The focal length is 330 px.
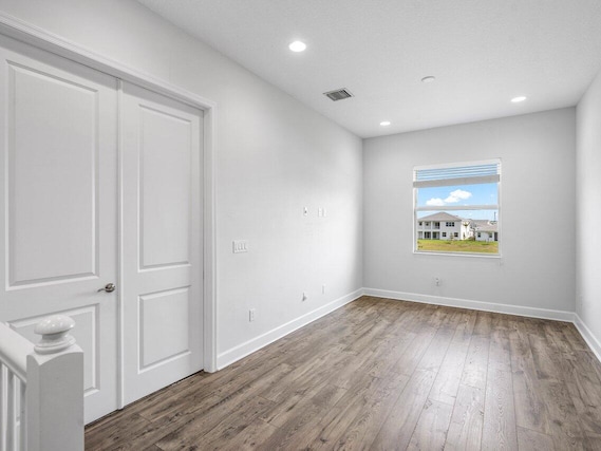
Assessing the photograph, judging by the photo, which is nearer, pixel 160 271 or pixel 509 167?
pixel 160 271

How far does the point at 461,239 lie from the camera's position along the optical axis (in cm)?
532

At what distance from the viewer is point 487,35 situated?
9.01ft

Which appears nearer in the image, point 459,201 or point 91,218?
point 91,218

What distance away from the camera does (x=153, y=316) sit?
2515 millimetres

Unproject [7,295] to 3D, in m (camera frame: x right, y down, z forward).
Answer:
(-1.58, 0.38, 1.77)

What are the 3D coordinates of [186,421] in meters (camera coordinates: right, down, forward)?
(-0.75, 1.30, 2.18)

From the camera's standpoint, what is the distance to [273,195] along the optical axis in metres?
3.69

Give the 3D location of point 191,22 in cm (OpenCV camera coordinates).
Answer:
(-84, -157, 257)

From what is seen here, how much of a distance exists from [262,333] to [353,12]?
3030 mm

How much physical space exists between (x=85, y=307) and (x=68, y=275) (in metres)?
0.24

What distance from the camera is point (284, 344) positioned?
3.59 metres

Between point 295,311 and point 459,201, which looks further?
point 459,201

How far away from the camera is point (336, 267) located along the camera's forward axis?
513cm

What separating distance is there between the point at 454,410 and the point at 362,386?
68 cm

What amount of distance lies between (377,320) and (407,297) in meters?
1.36

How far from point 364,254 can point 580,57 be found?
12.6ft

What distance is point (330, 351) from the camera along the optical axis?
11.3 ft

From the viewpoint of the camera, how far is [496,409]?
2386 mm

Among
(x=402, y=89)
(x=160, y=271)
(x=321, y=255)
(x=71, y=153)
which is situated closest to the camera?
(x=71, y=153)

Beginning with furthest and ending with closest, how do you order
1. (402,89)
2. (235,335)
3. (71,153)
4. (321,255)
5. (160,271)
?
(321,255) → (402,89) → (235,335) → (160,271) → (71,153)

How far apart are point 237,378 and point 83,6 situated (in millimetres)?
2860

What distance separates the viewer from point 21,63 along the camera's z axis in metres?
1.82
